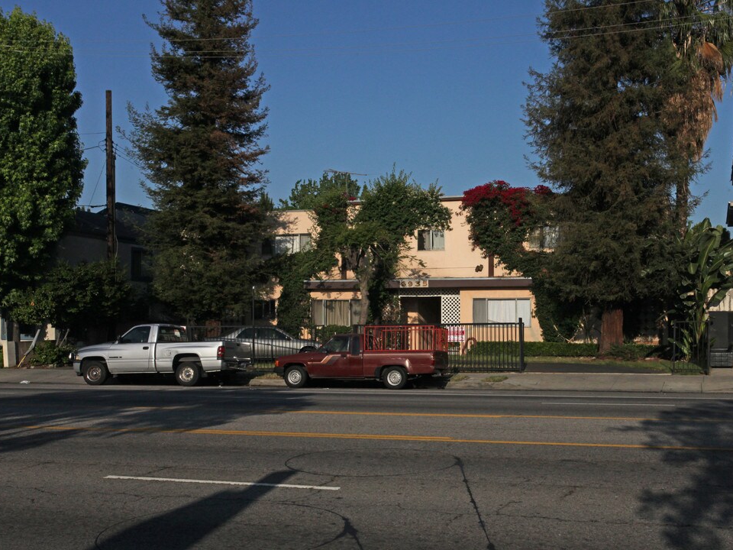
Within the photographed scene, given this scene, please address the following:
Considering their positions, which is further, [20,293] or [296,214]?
[296,214]

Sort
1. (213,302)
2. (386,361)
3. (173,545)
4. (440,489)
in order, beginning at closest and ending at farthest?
(173,545) < (440,489) < (386,361) < (213,302)

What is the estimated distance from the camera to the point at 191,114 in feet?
110

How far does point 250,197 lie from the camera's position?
34.9 meters

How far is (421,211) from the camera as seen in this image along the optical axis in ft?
121

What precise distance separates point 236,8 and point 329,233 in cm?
1015

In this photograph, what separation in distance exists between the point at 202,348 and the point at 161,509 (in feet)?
54.8

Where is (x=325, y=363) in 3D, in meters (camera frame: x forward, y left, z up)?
(23.02, 1.16, -2.50)

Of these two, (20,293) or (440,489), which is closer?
(440,489)

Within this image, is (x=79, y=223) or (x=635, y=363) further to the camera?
(x=79, y=223)

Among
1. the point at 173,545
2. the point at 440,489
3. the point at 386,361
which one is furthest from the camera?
the point at 386,361

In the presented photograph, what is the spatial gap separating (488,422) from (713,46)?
2522 centimetres

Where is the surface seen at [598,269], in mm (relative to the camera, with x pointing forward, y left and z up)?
(29238, -8363, 207)

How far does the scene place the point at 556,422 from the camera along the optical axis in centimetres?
1350

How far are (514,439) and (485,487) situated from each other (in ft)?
10.6

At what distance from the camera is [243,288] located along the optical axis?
34080mm

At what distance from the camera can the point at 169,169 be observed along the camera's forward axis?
111 ft

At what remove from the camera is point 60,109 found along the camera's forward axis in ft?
103

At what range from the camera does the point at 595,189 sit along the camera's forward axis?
29.6 m

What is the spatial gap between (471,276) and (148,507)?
29008 millimetres

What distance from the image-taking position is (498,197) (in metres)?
35.5

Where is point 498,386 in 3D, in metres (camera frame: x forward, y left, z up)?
(23.47, -3.81, -3.22)

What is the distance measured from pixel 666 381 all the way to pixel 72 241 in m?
25.9
